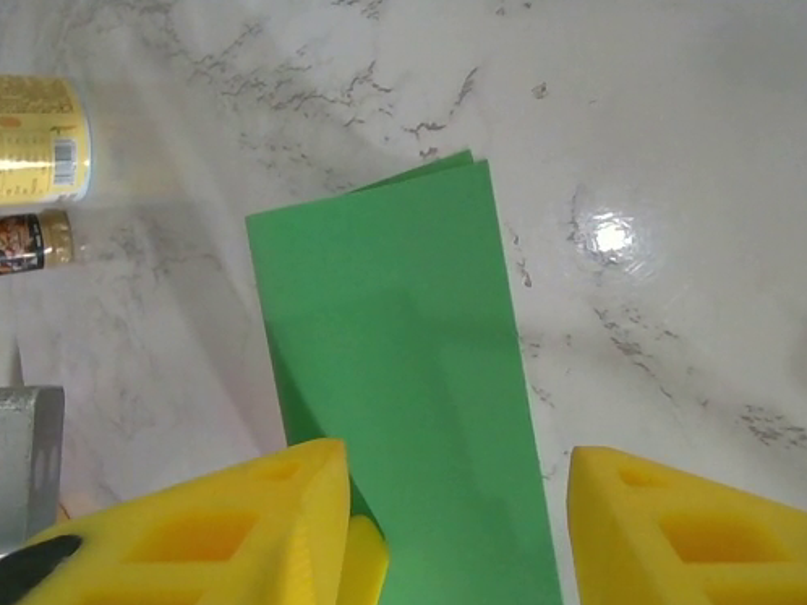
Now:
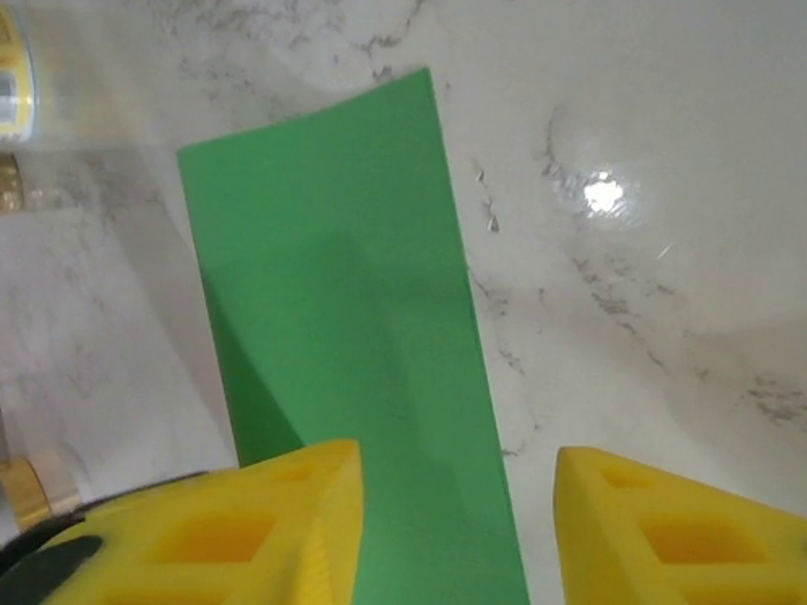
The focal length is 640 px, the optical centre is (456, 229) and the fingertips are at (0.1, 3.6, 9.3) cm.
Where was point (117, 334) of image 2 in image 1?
[165, 379]
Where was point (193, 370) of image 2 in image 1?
[244, 413]
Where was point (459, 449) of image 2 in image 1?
[501, 475]
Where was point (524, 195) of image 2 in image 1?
[552, 256]
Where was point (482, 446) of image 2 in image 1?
[523, 473]
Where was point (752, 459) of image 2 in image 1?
[747, 473]
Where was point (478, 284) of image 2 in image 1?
[518, 332]
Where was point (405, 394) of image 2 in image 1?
[451, 429]
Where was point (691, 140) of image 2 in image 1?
[689, 214]
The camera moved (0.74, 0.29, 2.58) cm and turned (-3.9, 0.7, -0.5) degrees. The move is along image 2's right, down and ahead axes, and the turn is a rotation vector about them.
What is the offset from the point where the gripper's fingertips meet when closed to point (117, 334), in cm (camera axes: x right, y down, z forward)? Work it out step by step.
Same point in image 1: (165, 379)
Lens distortion: small
Without the rotation = (165, 379) rotated by (3.9, -0.7, 0.5) degrees = (158, 332)
Shift in x = 158 − 117 = 41 px
Pixels from centre = 158 − 456 = -298 px
Depth = (focal length × move right − pixels from centre × move ahead) ÷ shift = (640 × 0.74 − (-298) × 2.58) ÷ 41 = (473.6 − (-768.84)) ÷ 41 = 1242.44 ÷ 41 = 30.3 cm
Right of the camera ≈ -16.3 cm
Down from the camera ≈ 5.0 cm
From the fingertips = (right, down, depth) − fingertips = (-16.3, 5.0, 30.3) − (0.1, 3.6, 9.3) = (-16.4, 1.4, 21.0) cm
Is that point where the fingertips would close? no
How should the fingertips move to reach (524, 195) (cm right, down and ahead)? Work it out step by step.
Same point in image 1: (552, 256)
Lens distortion: small
Without the rotation = (552, 256) rotated by (3.9, -0.7, 0.5) degrees = (544, 213)
Shift in x = 544 − 524 = 20 px
Pixels from centre = 544 − 456 = 88 px
Depth = (focal length × move right − pixels from centre × move ahead) ÷ shift = (640 × 0.74 − 88 × 2.58) ÷ 20 = (473.6 − 227.04) ÷ 20 = 246.56 ÷ 20 = 12.3 cm
Right of the camera = (x − centre x) × depth ÷ focal length = (524 − 456) × 12.3 ÷ 640 = 1.3 cm
Down from the camera = (y − centre y) × depth ÷ focal length = (195 − 229) × 12.3 ÷ 640 = -0.7 cm
From the fingertips = (right, down, depth) − fingertips = (1.3, -0.7, 12.3) − (0.1, 3.6, 9.3) = (1.2, -4.3, 3.0) cm
Is that point where the fingertips would close? no
